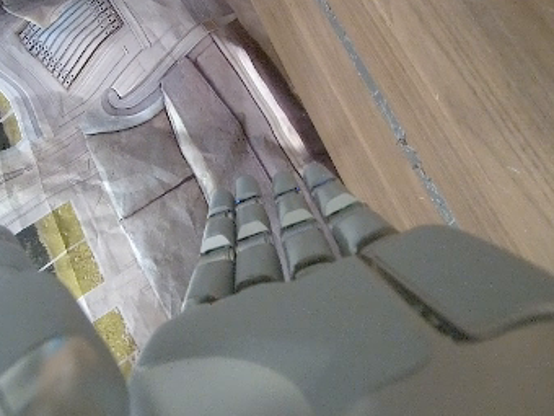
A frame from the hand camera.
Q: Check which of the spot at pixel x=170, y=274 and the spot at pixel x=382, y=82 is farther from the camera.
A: the spot at pixel x=170, y=274
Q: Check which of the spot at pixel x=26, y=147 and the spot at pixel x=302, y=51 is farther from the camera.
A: the spot at pixel x=26, y=147
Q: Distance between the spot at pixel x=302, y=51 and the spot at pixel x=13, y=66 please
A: 577 mm
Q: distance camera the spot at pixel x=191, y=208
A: 603 mm
